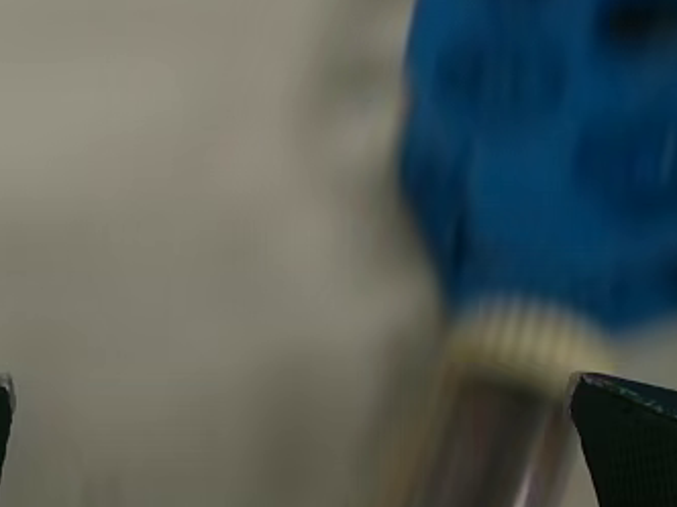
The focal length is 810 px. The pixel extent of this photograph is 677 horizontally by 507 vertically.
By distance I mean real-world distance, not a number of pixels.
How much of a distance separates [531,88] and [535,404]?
2.66 inches

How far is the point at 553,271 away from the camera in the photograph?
159 millimetres

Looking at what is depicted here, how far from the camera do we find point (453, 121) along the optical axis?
0.585ft

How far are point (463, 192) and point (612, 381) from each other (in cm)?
7.6

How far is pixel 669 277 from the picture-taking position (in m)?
0.187

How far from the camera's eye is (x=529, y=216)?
165 mm

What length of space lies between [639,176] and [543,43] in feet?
0.127

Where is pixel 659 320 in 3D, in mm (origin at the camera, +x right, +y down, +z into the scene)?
(73, 16, 197)

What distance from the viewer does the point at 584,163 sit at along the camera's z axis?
171mm

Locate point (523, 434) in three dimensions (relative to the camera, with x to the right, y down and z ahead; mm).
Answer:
(34, 34, 155)

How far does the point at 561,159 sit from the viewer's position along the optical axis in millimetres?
171

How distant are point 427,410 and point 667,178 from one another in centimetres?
6.4

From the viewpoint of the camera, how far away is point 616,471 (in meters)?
0.094

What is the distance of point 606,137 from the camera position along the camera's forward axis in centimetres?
17.4

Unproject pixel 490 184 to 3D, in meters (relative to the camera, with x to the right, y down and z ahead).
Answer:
(0.030, -0.013, 0.169)

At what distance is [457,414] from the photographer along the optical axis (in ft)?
0.524

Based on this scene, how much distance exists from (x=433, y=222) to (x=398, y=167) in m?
0.026
